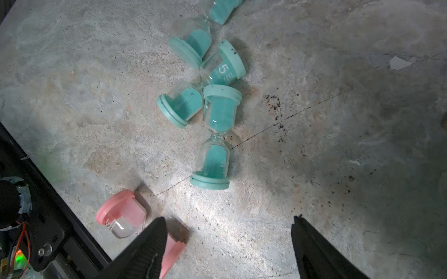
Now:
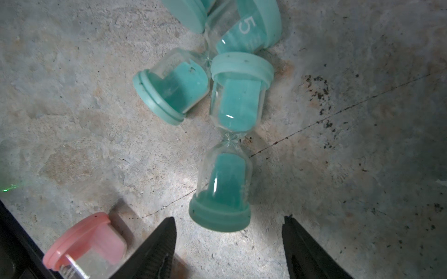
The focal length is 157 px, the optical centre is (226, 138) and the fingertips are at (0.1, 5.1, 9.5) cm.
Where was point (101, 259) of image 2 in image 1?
[129, 223]
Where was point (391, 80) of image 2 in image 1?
[318, 97]
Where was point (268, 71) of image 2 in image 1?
[237, 94]
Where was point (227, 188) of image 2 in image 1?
[214, 166]
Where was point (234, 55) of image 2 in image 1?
[215, 86]
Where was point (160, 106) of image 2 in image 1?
[172, 116]
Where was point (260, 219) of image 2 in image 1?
[238, 191]
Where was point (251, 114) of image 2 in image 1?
[229, 120]
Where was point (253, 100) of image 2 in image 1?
[230, 111]
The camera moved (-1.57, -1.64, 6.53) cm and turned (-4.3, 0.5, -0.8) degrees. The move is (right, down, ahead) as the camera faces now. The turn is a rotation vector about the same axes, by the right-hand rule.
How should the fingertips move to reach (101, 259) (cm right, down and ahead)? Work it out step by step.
Same point in image 1: (129, 223)
Lens distortion: small
Without the rotation = (129, 223) rotated by (4.3, -0.5, 0.8) degrees = (130, 207)
Parallax in y = 207 - 259 = -52 px
Pixels from centre = 207 - 138 = 69 px
Depth = (focal length × move down - pixels from centre × move ahead) / parallax = (157 × (-1.64) - 69 × 6.53) / (-52) = (-257.48 - 450.57) / (-52) = -708.05 / (-52) = 13.6 cm
Right of the camera ≈ -10.9 cm
Down from the camera ≈ 9.9 cm
From the fingertips = (right, down, depth) - fingertips = (-10.9, 9.9, 13.6) - (0.1, 5.1, 9.5) = (-11.0, 4.8, 4.1) cm
Between the fingers? no
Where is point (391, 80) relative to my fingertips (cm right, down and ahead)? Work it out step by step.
Same point in image 1: (318, 97)
Lens distortion: small
Without the rotation = (318, 97) rotated by (4.3, -0.5, 0.8) degrees = (319, 86)
Parallax in x = 319 - 391 = -72 px
Pixels from centre = 319 - 226 = 93 px
Depth = (focal length × move right - pixels from centre × move ahead) / parallax = (157 × (-1.57) - 93 × 6.53) / (-72) = (-246.49 - 607.29) / (-72) = -853.78 / (-72) = 11.9 cm
Right of the camera ≈ 12.6 cm
Down from the camera ≈ -4.0 cm
From the fingertips = (right, down, depth) - fingertips = (12.6, -4.0, 11.9) - (0.1, 5.1, 9.5) = (12.5, -9.1, 2.4) cm
Between the fingers? no
